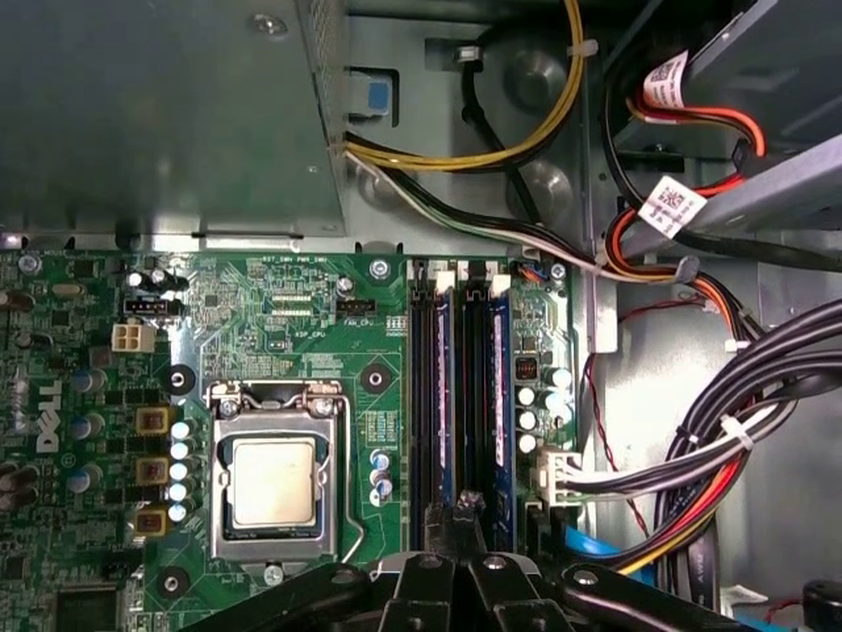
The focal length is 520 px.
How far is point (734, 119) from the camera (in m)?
0.15
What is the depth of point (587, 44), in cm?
17.0
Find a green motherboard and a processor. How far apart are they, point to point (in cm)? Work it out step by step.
Green motherboard: pixel (265, 331), depth: about 20.3 cm
Processor: pixel (274, 483), depth: about 19.3 cm
Difference in the image plane: about 5.7 cm
Depth difference = 20.3 - 19.3 = 1.0 cm
Distance = sqrt(difference in the image plane^2 + depth difference^2) = sqrt(5.7^2 + 1.0^2) = 5.8 cm
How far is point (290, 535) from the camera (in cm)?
19.3
